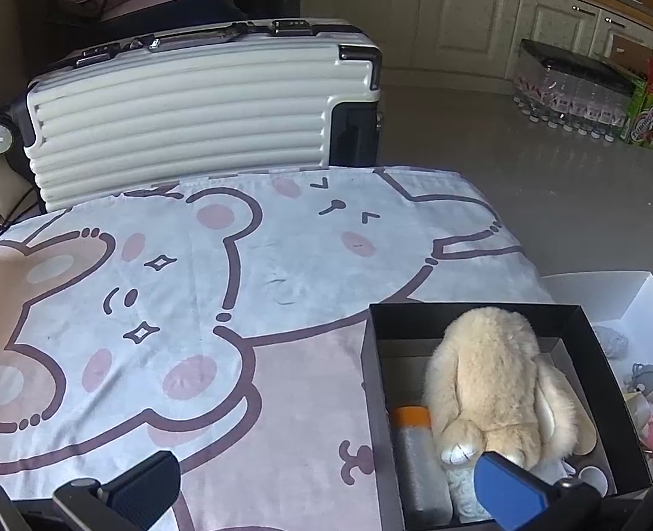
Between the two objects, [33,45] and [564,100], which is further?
[564,100]

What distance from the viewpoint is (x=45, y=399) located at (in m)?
0.347

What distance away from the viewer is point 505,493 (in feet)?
0.343

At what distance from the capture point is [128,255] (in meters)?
0.492

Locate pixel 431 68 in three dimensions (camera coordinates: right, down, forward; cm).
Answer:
(34.7, -68.2, 138.9)

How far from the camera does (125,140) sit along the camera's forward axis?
53.8 cm

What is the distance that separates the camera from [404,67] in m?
1.381

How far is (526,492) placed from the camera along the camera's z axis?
0.308 feet

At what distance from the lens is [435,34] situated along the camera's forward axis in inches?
51.52

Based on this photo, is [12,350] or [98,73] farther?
[98,73]

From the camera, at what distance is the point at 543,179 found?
41.03 inches

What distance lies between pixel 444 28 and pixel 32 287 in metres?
1.372

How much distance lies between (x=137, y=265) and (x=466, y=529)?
0.423 meters

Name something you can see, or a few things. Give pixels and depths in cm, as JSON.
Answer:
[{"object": "orange-capped bottle", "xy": [418, 460], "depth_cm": 28.0}, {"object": "black box", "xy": [376, 382], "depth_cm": 30.9}, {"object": "cream plush rabbit", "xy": [496, 382], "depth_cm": 29.2}, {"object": "white ribbed suitcase", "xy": [197, 107], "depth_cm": 53.4}]

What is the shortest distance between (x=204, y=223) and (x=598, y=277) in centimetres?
57.1

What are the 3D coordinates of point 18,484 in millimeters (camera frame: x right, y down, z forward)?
(-270, 172, 283)

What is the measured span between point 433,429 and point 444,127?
1.070 meters

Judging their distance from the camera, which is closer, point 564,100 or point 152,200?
point 152,200
